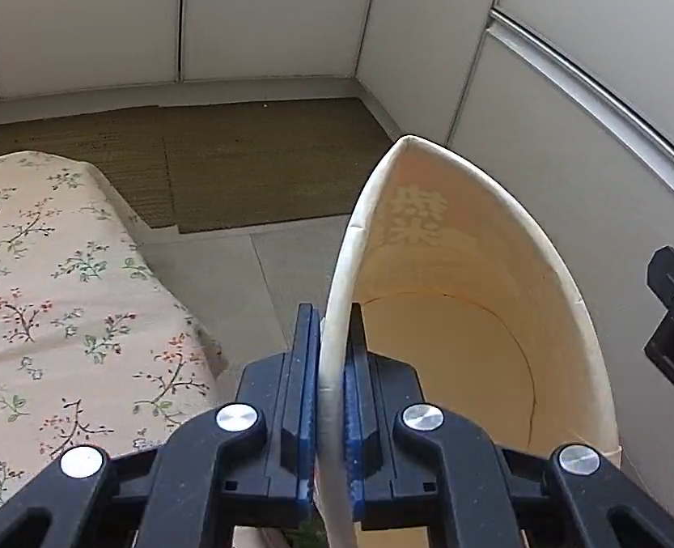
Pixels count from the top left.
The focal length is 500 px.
[request] Tell me if the surface at 564,184 is beyond 40 in from the camera. True or false?
[reply] false
[request] Tell me if the surface at 40,40 is beyond 70 in from the camera. True or false?
[reply] false
[request] Tell me if the surface at 221,204 is beyond 10 in from the camera. True or false?
[reply] true
[request] Tell me if the surface at 307,13 is beyond 83 in from the camera. True or false?
[reply] false
[request] Tell me if the surface at 595,465 is beyond 6 in from the camera. True or false?
[reply] false
